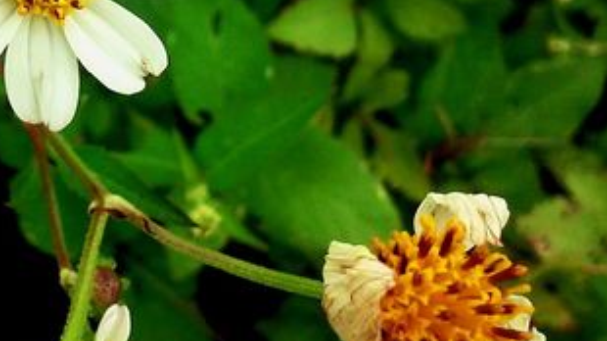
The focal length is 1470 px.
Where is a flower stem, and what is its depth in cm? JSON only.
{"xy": [214, 255], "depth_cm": 14.3}
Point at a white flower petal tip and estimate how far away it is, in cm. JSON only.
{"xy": [468, 214], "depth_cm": 14.8}
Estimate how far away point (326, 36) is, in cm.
19.9
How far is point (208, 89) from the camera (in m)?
0.187
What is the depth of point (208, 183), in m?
0.176
